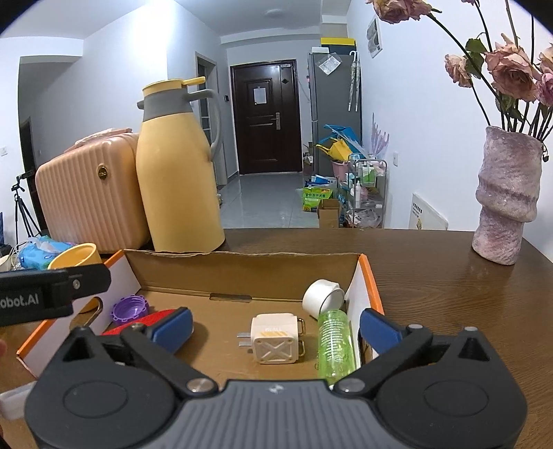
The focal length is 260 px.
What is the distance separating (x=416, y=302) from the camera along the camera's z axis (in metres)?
0.299

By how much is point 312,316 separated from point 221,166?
12.781ft

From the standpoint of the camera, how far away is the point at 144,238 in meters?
0.453

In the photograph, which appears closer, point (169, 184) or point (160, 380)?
point (160, 380)

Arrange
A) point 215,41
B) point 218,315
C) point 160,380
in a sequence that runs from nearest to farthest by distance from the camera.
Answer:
1. point 160,380
2. point 218,315
3. point 215,41

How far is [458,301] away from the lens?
0.287 metres

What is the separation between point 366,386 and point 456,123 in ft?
3.648

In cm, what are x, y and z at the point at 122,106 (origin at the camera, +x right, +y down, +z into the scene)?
(-176.2, -162.5, 219.4)

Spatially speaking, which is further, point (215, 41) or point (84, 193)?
point (215, 41)

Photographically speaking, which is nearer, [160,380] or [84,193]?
[160,380]

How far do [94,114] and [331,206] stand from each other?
118.04 inches

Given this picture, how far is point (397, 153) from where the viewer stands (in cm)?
148.7

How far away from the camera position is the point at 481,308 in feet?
0.867

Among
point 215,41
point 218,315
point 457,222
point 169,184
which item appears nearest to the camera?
point 218,315

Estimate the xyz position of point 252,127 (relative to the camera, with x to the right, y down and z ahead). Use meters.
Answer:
(-0.439, -2.174, 4.232)

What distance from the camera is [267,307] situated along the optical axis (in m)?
0.312

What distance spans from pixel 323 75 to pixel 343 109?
18.00 inches

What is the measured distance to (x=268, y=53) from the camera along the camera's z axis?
3.521 m

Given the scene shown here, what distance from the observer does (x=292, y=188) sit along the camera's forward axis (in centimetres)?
370.4

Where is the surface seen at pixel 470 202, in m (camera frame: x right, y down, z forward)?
(0.705, -0.173, 0.736)

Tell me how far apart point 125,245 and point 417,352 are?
49.9 centimetres

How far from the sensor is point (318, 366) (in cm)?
21.0

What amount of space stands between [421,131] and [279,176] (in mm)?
3476
